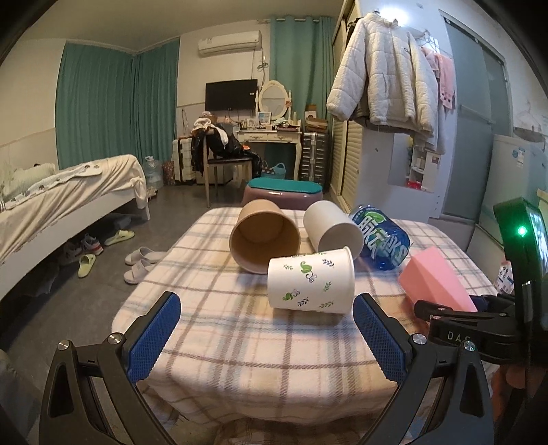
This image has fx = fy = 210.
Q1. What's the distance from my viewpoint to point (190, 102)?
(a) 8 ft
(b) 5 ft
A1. (a)

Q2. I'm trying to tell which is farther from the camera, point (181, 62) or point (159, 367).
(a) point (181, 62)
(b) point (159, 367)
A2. (a)

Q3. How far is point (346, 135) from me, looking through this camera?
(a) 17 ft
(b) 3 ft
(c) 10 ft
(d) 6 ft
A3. (d)

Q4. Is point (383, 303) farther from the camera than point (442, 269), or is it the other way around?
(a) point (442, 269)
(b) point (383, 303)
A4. (b)

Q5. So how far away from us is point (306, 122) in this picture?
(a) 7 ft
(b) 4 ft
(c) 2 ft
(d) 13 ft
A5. (a)

